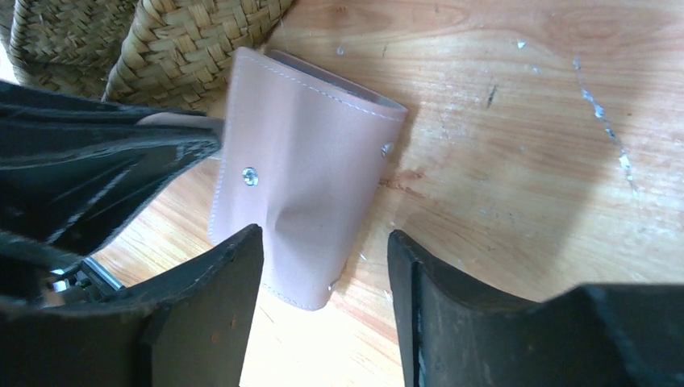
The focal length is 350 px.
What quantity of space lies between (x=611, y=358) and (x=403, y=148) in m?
0.113

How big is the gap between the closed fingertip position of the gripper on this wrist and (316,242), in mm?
7

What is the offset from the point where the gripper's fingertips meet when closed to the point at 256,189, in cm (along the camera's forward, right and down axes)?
(1.0, -3.2, -1.9)

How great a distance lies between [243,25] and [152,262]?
247 millimetres

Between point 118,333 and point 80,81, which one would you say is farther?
point 80,81

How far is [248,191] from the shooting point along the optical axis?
16.2 cm

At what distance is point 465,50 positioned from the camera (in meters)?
0.117

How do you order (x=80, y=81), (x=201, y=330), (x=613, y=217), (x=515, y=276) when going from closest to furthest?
(x=201, y=330), (x=613, y=217), (x=515, y=276), (x=80, y=81)

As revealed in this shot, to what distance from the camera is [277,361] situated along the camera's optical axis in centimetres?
23.0

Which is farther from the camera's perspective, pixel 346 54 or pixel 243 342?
pixel 346 54

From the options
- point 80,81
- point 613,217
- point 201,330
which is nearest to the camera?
point 201,330

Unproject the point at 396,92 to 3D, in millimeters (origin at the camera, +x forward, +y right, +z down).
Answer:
(135, 23, -39)

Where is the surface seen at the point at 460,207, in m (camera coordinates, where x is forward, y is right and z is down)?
(0.131, 0.046, 0.006)

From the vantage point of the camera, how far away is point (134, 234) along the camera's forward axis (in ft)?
1.048

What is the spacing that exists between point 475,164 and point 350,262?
78 mm

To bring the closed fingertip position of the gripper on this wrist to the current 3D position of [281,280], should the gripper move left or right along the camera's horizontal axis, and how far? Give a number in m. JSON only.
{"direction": "left", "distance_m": 0.022}

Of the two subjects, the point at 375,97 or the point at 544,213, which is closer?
the point at 544,213

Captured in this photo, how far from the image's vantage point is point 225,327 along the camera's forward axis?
0.328ft

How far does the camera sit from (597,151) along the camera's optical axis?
0.336 feet

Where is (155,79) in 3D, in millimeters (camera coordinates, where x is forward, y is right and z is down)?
(150, -80, -49)

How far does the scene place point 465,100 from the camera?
0.121m

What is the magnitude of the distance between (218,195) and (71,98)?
7.1 centimetres

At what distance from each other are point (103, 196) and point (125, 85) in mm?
48

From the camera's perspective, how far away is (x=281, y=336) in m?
0.221

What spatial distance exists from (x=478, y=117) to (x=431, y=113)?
17 millimetres

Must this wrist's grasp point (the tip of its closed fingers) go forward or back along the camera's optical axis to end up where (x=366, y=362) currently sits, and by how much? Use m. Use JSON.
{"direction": "forward", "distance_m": 0.032}

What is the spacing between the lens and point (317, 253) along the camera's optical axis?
0.509 feet
